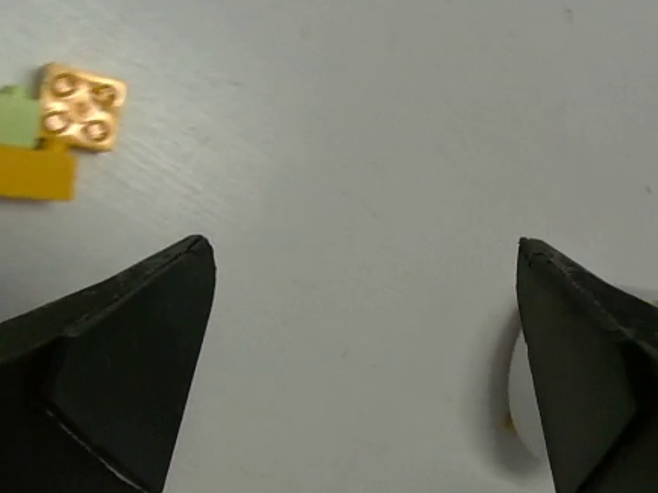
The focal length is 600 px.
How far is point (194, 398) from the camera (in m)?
0.305
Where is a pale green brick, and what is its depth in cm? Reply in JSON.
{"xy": [3, 117], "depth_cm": 22.5}
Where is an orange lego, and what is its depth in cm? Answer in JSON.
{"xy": [81, 102], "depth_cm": 25.0}
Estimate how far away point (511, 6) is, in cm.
44.8
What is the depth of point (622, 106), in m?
0.552
